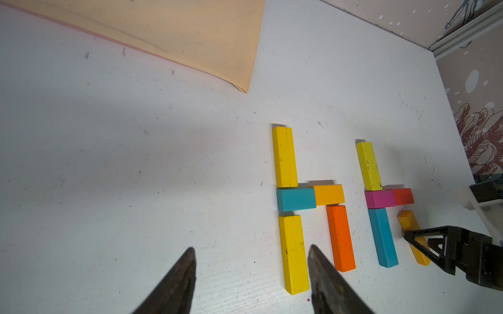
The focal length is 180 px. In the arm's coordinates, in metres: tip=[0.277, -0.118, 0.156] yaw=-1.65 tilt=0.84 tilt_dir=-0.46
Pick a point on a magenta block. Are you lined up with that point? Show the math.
Magenta block: at (380, 198)
Spot straight below the gripper: (207, 229)
Offset right in the image ≈ 0.310 m
Offset up in the image ≈ 0.041 m
Image right, in the arm's axes = (cos(yaw), sin(yaw)) = (cos(-1.65), sin(-1.65)) = (-0.079, -0.997)
Image up, in the arm's axes = (-sin(yaw), cos(yaw)) = (0.997, -0.079)
Move = offset right * image right + offset up * image up = 0.310 * (-0.079, -0.997) + 0.041 * (0.997, -0.079) = (0.016, -0.312) m
New position = tip + move = (0.277, -0.118) + (0.016, -0.312) = (0.293, -0.430) m
Distance to move = sqrt(0.016^2 + (-0.312)^2) = 0.312 m
Lined up (within 0.02 m)? 0.312 >= 0.02, so no
